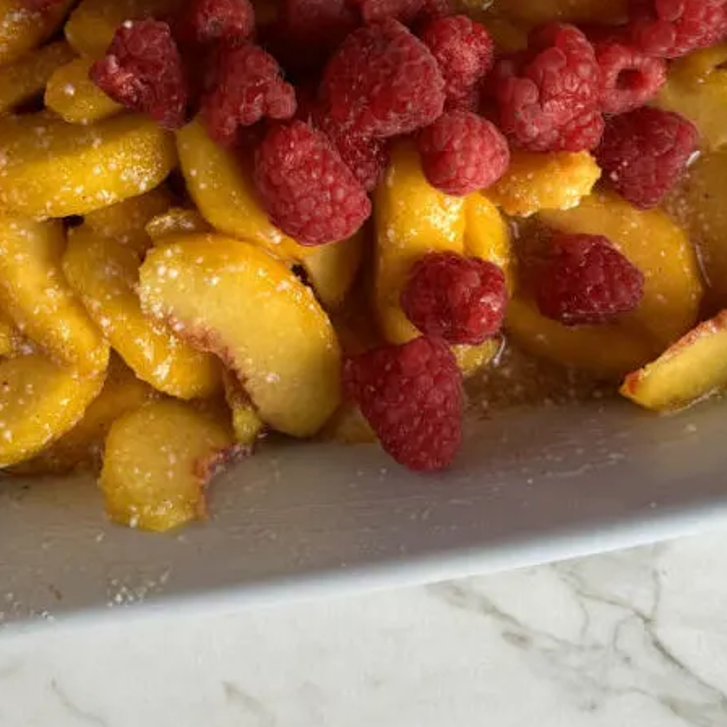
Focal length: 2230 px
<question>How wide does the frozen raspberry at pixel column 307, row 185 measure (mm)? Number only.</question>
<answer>19</answer>
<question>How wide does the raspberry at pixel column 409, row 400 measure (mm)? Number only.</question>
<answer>22</answer>
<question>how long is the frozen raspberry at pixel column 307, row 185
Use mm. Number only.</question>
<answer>27</answer>
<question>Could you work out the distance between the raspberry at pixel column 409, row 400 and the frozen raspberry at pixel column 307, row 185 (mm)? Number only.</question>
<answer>50</answer>
